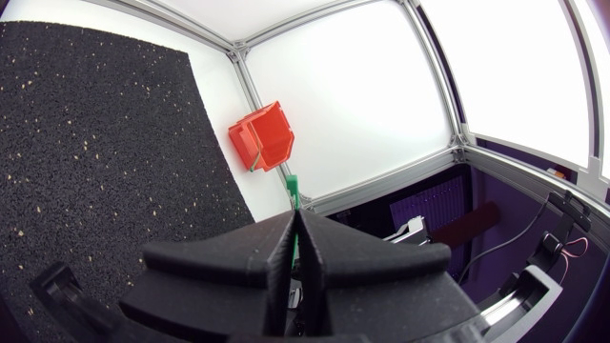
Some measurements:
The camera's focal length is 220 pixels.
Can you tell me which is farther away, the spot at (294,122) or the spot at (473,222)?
The spot at (473,222).
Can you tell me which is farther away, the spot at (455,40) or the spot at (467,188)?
The spot at (467,188).
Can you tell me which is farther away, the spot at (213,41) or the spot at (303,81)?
The spot at (303,81).
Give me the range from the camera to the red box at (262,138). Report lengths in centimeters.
74 cm.
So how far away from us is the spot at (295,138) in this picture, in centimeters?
85 cm.
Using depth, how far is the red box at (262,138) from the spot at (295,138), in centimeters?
16 cm.
